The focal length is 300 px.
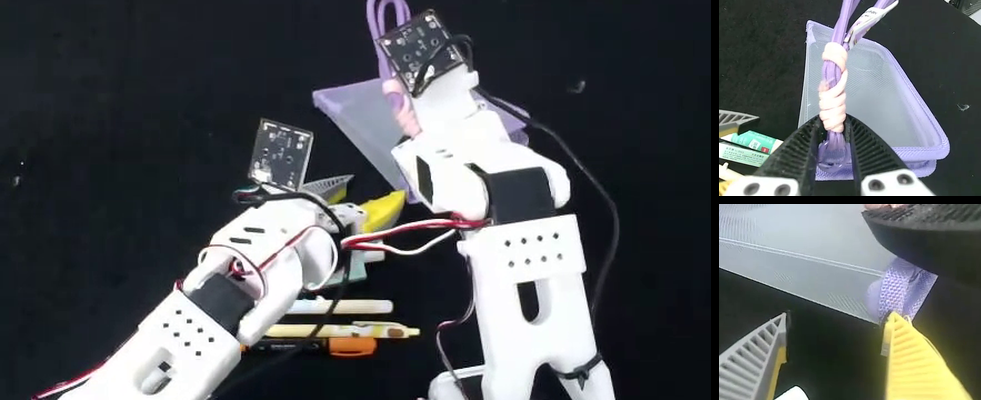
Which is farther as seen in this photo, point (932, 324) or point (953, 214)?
point (932, 324)

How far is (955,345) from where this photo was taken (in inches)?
12.69

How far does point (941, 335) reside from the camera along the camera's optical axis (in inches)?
12.69

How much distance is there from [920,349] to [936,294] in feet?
0.863

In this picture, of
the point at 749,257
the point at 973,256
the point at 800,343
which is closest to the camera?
the point at 973,256

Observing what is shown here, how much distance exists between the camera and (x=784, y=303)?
0.878 ft

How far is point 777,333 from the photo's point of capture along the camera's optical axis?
115 mm

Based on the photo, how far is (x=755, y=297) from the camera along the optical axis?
259 mm

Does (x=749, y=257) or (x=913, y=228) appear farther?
(x=749, y=257)

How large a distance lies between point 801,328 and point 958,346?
0.165 m

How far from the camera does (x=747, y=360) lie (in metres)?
0.099

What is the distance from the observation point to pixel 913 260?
0.108 m

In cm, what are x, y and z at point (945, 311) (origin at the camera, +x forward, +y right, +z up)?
(34.4, 10.3, -1.0)

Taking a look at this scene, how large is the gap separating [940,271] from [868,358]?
18.6 centimetres

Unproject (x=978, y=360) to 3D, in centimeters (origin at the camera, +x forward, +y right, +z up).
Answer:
(32.5, 12.8, -5.8)

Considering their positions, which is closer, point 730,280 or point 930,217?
point 930,217

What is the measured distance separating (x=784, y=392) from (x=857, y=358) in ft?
0.240

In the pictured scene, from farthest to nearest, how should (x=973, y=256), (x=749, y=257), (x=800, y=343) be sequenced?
(x=800, y=343)
(x=749, y=257)
(x=973, y=256)

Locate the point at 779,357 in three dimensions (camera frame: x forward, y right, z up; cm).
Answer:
(11.5, -2.7, -2.1)

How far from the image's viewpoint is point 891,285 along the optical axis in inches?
5.32

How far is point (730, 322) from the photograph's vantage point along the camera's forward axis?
24.0cm

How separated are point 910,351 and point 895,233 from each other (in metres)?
0.040

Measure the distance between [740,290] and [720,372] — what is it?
178mm
